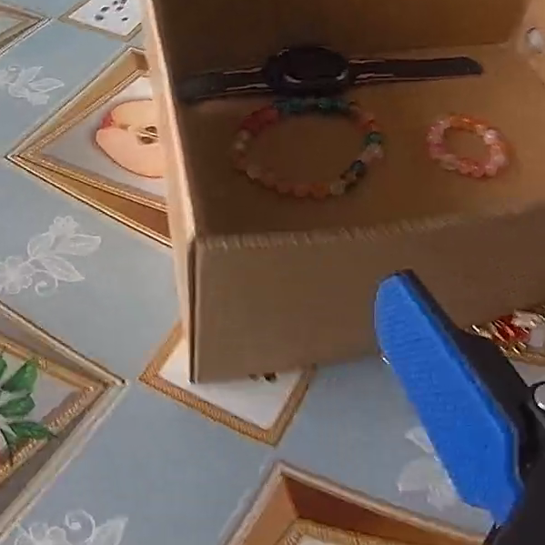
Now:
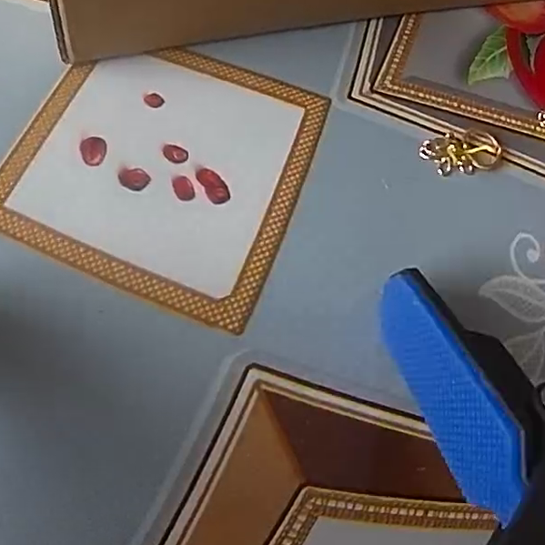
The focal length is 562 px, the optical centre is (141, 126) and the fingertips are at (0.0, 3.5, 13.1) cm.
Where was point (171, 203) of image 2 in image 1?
[245, 379]
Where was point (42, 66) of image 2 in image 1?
[173, 293]
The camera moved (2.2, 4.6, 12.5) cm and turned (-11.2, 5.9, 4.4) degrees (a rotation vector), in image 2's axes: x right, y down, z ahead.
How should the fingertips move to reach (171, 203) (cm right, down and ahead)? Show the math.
Match in image 1: (245, 379)
Lens distortion: too large to triangulate
Depth ≈ 13.6 cm
Right of the camera = (x - centre x) × depth / focal length = (171 - 141) × 13.6 / 562 = 0.7 cm
Down from the camera = (y - centre y) × depth / focal length = (203 - 126) × 13.6 / 562 = 1.9 cm
From the fingertips = (right, down, depth) - fingertips = (0.7, 1.9, 13.6) - (0.0, 3.5, 13.1) = (0.7, -1.6, 0.5) cm
If I closed now, would that point be between the fingertips? maybe
